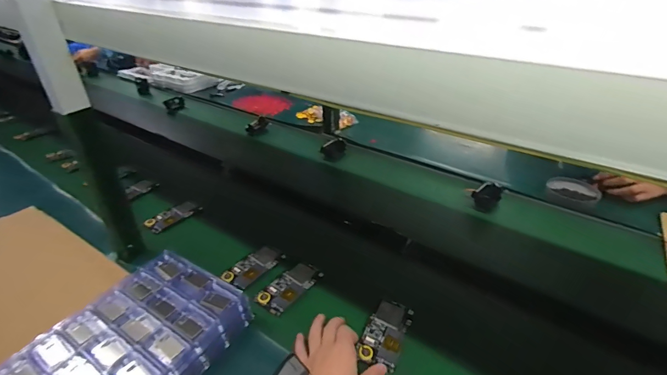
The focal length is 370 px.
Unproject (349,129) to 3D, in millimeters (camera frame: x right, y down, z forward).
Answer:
(52, -192, 1236)

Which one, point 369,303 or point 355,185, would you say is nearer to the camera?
point 369,303

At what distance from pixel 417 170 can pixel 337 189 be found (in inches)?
18.14

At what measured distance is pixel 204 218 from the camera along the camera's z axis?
1.209m

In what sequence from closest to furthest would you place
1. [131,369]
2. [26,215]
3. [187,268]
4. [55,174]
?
[131,369] → [187,268] → [26,215] → [55,174]

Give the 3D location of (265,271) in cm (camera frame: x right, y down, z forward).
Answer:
(-12.8, 15.9, 70.6)

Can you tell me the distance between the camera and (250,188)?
1.281 metres

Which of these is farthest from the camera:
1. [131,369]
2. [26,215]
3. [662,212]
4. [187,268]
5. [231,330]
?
[26,215]

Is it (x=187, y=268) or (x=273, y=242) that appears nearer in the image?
(x=187, y=268)

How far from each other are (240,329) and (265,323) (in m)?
0.044

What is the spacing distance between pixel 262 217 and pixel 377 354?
844 mm

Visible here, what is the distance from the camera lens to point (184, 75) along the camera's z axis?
1625 millimetres

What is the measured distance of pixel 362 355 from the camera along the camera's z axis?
21.90 inches

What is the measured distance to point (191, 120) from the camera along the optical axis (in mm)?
1374

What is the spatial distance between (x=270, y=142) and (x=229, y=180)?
7.22 inches

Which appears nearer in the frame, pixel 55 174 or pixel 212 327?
pixel 212 327

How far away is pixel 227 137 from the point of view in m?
1.229

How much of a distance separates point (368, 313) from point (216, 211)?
30.33 inches

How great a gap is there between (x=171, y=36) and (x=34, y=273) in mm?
981

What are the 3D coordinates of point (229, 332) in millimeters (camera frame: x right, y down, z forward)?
(-159, 223, 574)

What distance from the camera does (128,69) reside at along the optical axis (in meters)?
1.825

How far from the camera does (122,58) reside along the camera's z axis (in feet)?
6.198

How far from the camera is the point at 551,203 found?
0.885m
